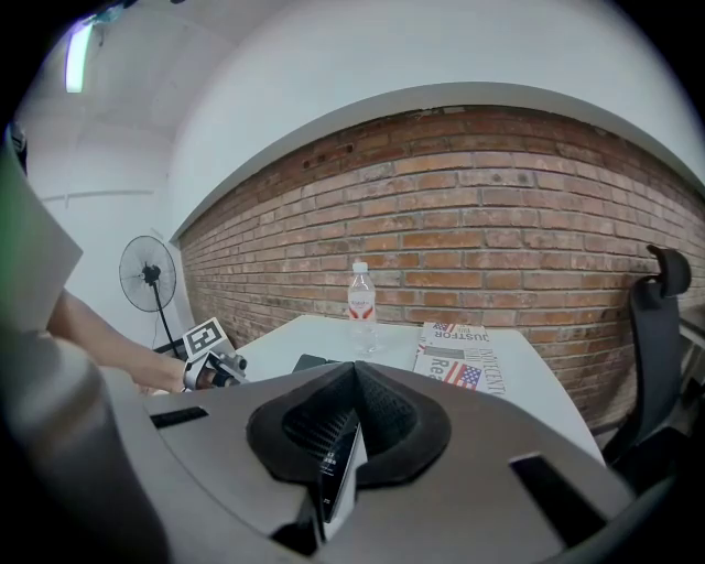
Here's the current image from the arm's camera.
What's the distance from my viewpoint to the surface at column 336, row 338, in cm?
49.2 cm, roughly.
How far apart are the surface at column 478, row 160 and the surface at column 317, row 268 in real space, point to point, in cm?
It comes to 65.7 cm.
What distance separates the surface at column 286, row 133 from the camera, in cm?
The depth is 43.3 cm.
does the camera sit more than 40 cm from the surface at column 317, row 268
Yes
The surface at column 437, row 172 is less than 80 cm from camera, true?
Yes
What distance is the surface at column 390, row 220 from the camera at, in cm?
That's 49.9 cm.
